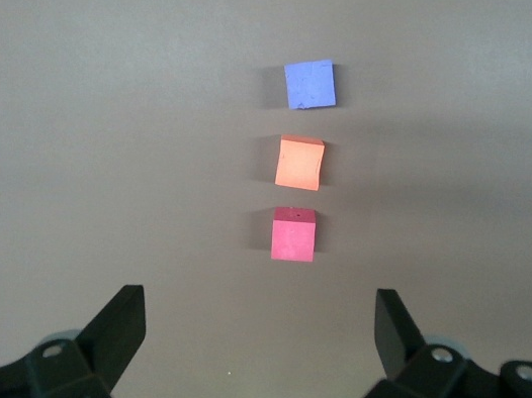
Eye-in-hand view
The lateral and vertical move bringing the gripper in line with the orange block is 3.1 centimetres to the right and 2.9 centimetres up.
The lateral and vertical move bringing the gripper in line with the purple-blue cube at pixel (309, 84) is 4.2 centimetres to the right and 13.4 centimetres up.
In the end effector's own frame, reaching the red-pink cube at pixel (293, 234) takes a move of 2.1 centimetres to the right, 7.3 centimetres down and 38.5 centimetres forward.
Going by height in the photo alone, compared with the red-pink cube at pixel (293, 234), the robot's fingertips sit lower.
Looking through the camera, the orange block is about 53.5 centimetres away.
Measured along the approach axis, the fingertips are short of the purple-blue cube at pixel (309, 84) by 36.0 centimetres.
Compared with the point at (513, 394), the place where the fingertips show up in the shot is higher.
